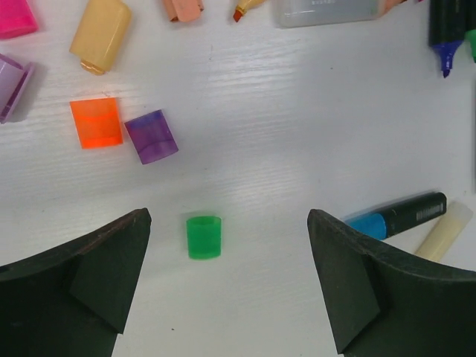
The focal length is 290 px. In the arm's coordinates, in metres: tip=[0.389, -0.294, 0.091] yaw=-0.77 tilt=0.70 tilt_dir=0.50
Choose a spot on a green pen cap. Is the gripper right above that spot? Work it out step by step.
Green pen cap: pixel (204, 230)
Going straight down, the gripper lands at: (207, 181)
Offset right in the picture ≈ -0.005 m
Offset up in the picture ≈ -0.035 m
Picture right, in the arm's axes = (cos(yaw), sin(yaw)) = (cos(-0.77), sin(-0.77)) = (0.718, -0.696)
Picture up, in the arm's axes = (-sin(yaw), cos(yaw)) = (0.696, 0.718)
Move = offset right × picture right + offset up × picture up = -0.005 × (0.718, -0.696) + (-0.035) × (0.696, 0.718) = (-0.028, -0.022) m
New position = tip + move = (0.389, -0.294) + (-0.028, -0.022) = (0.361, -0.316) m
Length of the move = √((-0.028)² + (-0.022)²) = 0.036 m
Lined up (within 0.02 m)? 0.036 ≥ 0.02, so no
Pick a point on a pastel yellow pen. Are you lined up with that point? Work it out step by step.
Pastel yellow pen: pixel (240, 13)
Going straight down, the gripper lands at: (207, 181)
Offset right in the picture ≈ 0.022 m
Offset up in the picture ≈ 0.115 m
Picture right, in the arm's axes = (cos(yaw), sin(yaw)) = (cos(-0.77), sin(-0.77)) = (0.718, -0.696)
Picture up, in the arm's axes = (-sin(yaw), cos(yaw)) = (0.696, 0.718)
Move = offset right × picture right + offset up × picture up = 0.022 × (0.718, -0.696) + 0.115 × (0.696, 0.718) = (0.096, 0.067) m
New position = tip + move = (0.389, -0.294) + (0.096, 0.067) = (0.485, -0.227) m
Length of the move = √(0.096² + 0.067²) = 0.117 m
Lined up (within 0.02 m)? 0.117 ≥ 0.02, so no
